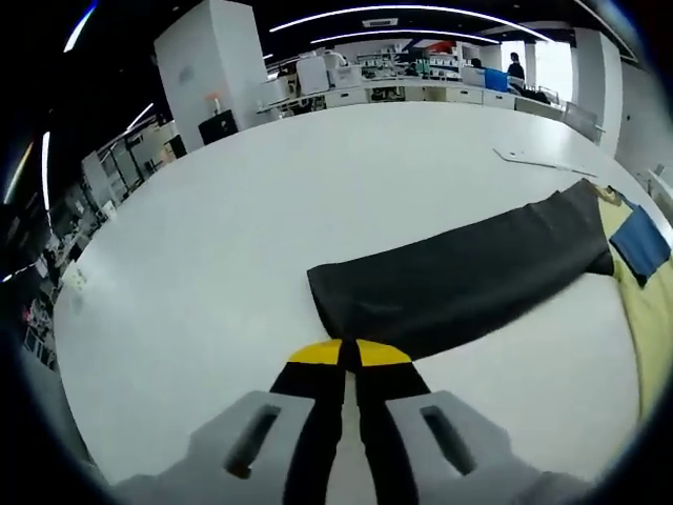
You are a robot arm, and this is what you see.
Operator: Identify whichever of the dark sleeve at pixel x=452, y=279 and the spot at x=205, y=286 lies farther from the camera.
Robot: spot at x=205, y=286
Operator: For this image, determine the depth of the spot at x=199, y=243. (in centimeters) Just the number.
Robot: 25.1
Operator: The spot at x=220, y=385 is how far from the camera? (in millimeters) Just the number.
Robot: 118
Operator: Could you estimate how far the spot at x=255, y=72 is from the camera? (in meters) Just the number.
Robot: 1.942
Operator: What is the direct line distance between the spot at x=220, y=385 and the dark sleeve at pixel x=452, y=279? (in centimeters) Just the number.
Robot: 18.5
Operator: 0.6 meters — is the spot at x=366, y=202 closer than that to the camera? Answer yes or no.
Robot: yes
